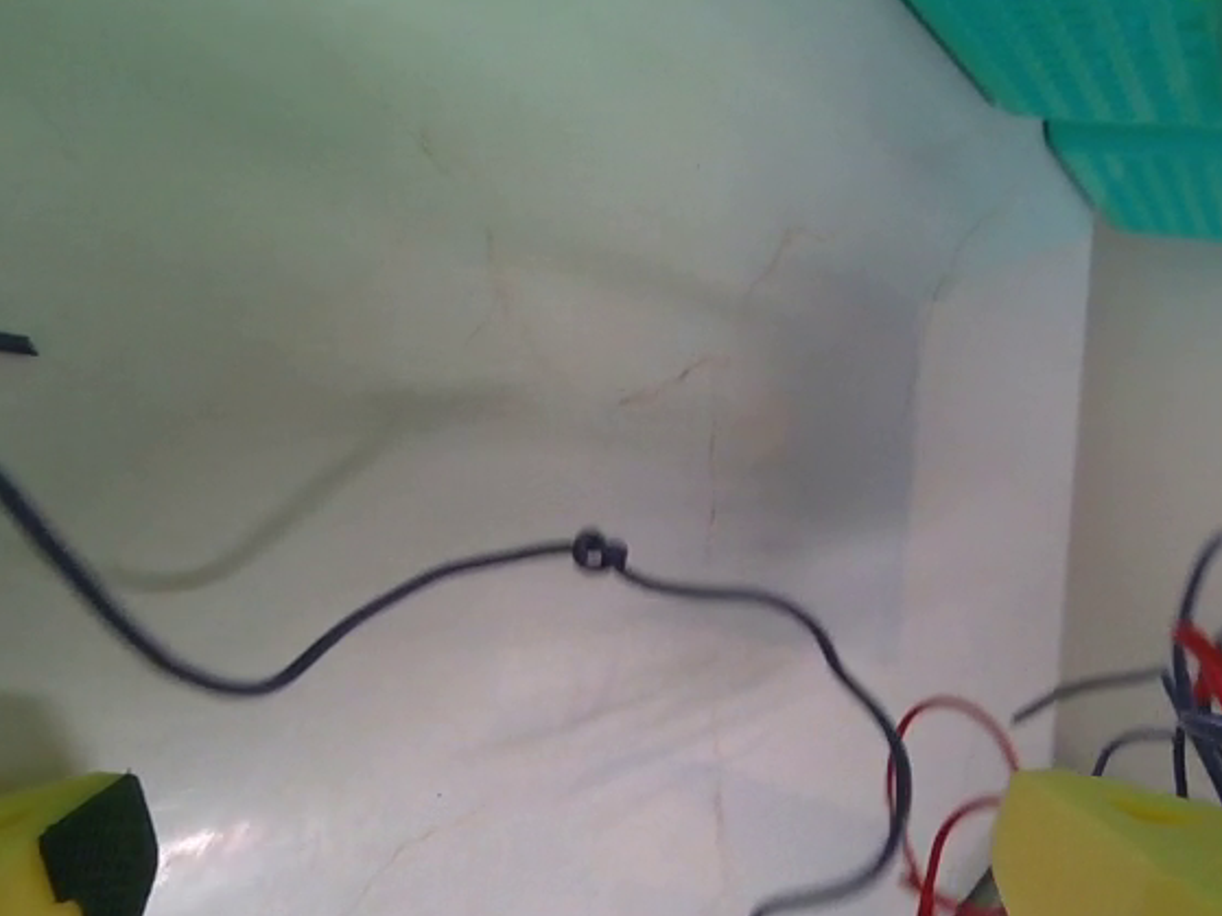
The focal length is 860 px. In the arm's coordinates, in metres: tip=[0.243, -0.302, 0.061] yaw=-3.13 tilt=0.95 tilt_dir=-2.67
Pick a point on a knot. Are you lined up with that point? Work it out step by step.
Knot: at (595, 552)
Where the gripper would land, going straight down: (325, 730)
Gap right in the picture ≈ 0.062 m
Gap up in the picture ≈ 0.018 m
Picture right, in the arm's axes = (cos(yaw), sin(yaw)) = (cos(-3.13), sin(-3.13)) = (-1.000, -0.012)
Picture up, in the arm's axes = (-sin(yaw), cos(yaw)) = (0.012, -1.000)
Move = gap right × picture right + gap up × picture up = 0.062 × (-1.000, -0.012) + 0.018 × (0.012, -1.000) = (-0.062, -0.019) m
Target = tip + move = (0.243, -0.302) + (-0.062, -0.019) = (0.181, -0.321) m
Distance to move = √((-0.062)² + (-0.019)²) = 0.065 m
Lined up (within 0.02 m)? 0.065 ≥ 0.02, so no
